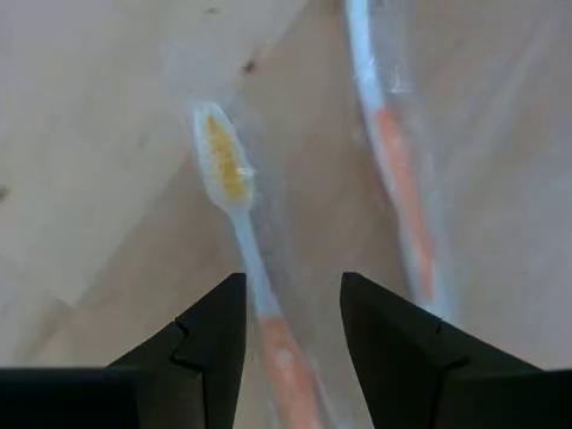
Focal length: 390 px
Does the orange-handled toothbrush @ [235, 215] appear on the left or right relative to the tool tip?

Left

